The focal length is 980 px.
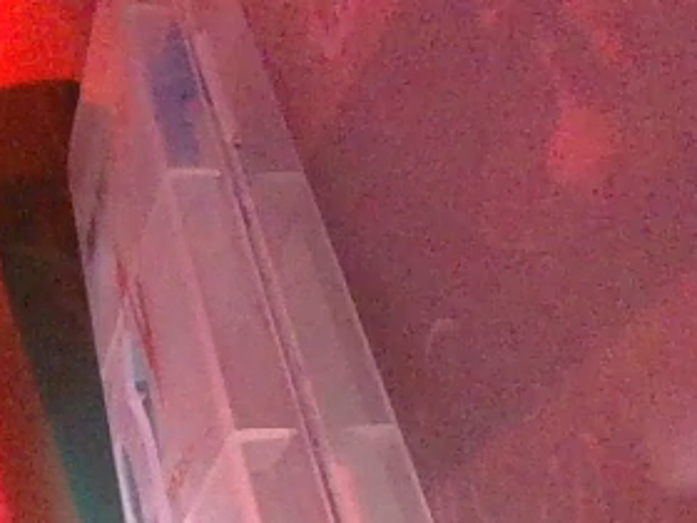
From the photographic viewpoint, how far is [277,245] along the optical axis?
11.3 cm

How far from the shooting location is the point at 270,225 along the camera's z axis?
11.5 cm

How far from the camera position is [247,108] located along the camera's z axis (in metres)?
0.129

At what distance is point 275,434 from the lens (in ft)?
0.314

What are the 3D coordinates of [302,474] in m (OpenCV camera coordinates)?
(-0.005, 0.020, 0.093)

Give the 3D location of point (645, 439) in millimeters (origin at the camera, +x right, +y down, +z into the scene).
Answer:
(26, 16, 90)

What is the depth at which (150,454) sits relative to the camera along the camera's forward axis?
121mm

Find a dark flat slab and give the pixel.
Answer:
[36, 374]

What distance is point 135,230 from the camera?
129mm

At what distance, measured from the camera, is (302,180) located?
122 mm

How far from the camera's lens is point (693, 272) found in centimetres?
8.4
